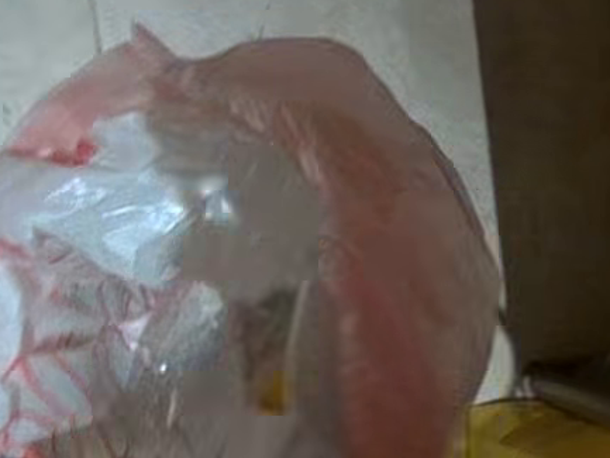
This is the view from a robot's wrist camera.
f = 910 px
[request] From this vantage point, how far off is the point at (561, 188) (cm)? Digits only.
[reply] 57.4
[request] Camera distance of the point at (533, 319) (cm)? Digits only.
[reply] 56.9
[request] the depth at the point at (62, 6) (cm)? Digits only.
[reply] 50.4
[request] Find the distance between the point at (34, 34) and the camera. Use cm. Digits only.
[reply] 50.3
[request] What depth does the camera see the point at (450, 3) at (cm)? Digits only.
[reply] 52.7
